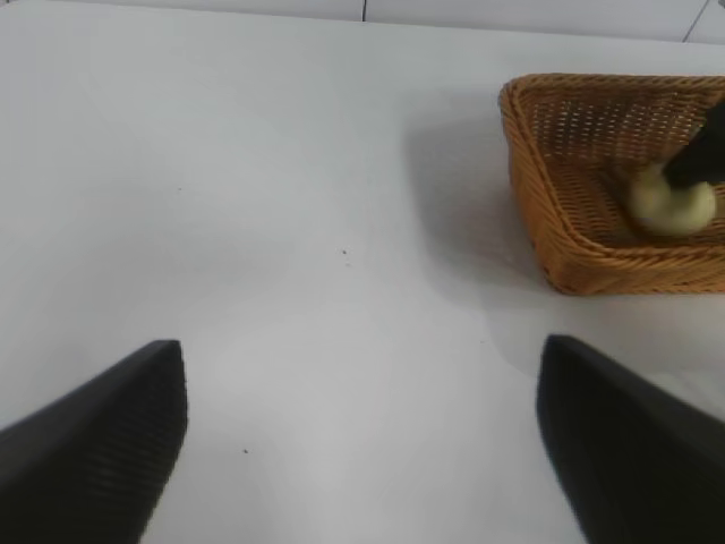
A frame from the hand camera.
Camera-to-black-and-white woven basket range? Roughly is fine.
black-and-white woven basket not found
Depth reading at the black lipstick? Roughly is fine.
not in frame
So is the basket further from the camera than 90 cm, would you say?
no
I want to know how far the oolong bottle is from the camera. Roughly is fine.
not in this picture
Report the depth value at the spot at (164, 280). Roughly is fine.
roughly 42 cm
